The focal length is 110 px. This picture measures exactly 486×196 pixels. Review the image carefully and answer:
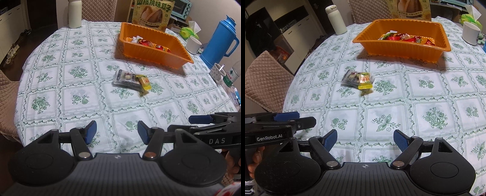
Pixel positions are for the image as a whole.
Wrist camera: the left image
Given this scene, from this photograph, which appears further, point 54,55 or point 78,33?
point 78,33

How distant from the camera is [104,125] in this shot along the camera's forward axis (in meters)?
0.223

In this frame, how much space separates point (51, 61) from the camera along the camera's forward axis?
30.5cm

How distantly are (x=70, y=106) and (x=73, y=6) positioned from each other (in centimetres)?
46.9

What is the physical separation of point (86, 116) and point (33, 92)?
165mm

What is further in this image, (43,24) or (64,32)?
(43,24)

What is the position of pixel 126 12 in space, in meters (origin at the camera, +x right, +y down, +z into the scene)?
(0.087, -0.836, 0.916)

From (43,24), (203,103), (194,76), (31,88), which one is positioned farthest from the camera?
(43,24)

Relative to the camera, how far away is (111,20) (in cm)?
102.6

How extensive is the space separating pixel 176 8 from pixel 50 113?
1.619 meters

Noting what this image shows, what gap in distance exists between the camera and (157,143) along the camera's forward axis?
0.241ft

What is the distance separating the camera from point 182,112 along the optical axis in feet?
0.888

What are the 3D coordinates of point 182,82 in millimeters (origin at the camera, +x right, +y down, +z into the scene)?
(225, -45, 346)

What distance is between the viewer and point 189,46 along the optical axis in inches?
19.76

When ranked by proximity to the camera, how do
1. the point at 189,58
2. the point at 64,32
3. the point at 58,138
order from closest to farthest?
the point at 58,138 → the point at 189,58 → the point at 64,32

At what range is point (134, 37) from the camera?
43.3 cm

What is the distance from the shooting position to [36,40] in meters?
1.640

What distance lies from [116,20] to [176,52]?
111.7cm

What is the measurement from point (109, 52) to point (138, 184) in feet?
1.255

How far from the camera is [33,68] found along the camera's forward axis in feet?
0.917

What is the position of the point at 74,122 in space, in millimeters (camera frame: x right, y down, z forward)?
(-90, 55, 217)

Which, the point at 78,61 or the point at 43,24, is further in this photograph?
the point at 43,24

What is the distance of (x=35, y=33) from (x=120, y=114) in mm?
2889
